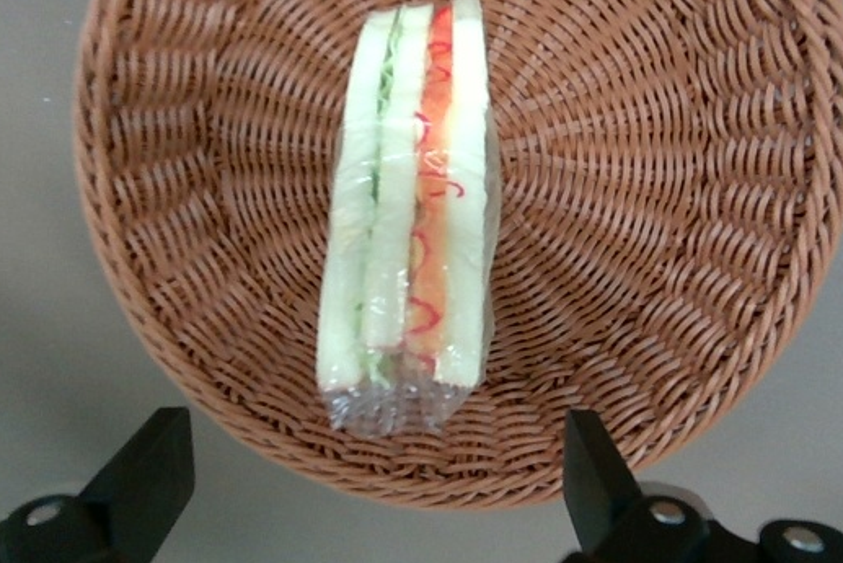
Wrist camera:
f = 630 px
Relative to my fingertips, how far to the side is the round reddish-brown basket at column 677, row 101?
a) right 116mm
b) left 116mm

a) right 116mm

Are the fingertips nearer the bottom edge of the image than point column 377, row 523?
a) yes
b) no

b) no

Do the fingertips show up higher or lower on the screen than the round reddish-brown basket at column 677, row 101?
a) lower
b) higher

a) lower

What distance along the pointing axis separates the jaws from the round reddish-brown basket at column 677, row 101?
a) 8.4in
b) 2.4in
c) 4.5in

c) 4.5in

